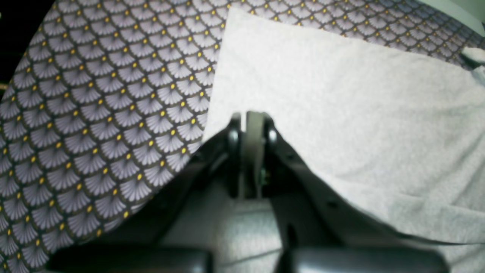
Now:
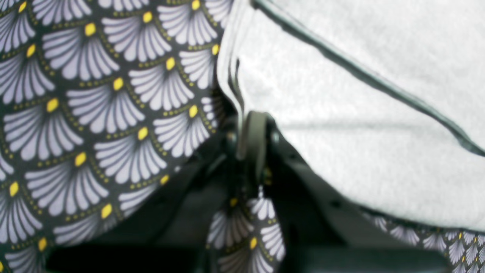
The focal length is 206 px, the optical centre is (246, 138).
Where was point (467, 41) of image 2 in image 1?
[362, 145]
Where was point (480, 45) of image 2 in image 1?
[376, 143]
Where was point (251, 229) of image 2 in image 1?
out of view
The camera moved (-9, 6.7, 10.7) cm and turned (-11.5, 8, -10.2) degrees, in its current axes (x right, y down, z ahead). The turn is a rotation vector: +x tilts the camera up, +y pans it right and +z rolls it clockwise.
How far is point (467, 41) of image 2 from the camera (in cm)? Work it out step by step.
Match in image 1: (362, 145)
Lens distortion: too large to triangulate
Estimated depth ~ 18.8 cm
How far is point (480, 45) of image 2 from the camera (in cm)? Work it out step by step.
Match in image 1: (376, 143)
Lens distortion: too large to triangulate
Estimated depth ~ 19.4 cm
